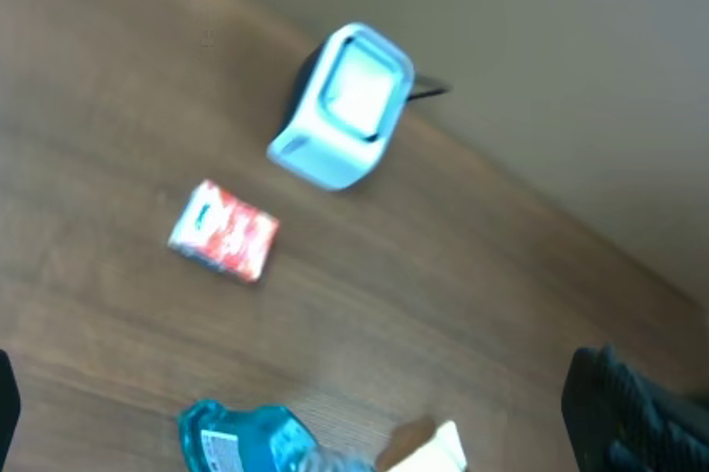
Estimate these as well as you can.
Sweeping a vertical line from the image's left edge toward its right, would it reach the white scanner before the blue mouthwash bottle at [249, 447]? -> No.
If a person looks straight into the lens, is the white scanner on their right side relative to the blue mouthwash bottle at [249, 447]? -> No.
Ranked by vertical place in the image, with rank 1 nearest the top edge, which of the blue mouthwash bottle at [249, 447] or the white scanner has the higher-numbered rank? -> The blue mouthwash bottle.
